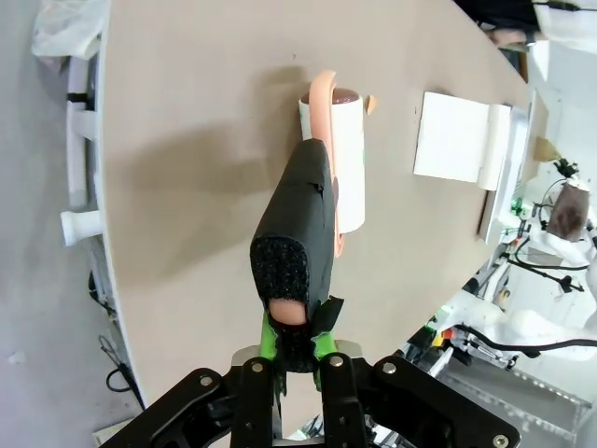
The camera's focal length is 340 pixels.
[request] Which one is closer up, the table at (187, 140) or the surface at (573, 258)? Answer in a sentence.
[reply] The table at (187, 140) sits closer.
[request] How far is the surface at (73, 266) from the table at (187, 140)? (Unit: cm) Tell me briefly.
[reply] 95.7 cm or so.
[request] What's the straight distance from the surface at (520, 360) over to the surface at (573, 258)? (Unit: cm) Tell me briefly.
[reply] 284.5 cm or so.
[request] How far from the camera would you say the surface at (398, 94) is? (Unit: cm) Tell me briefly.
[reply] Depth: 31.9 cm.
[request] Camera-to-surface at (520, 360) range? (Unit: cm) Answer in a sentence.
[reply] It's roughly 371.1 cm from the lens.
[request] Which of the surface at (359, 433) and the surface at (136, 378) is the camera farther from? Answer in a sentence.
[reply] I think the surface at (136, 378).
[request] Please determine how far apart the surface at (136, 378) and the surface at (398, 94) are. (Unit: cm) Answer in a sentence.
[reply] My estimate is 35.2 cm.
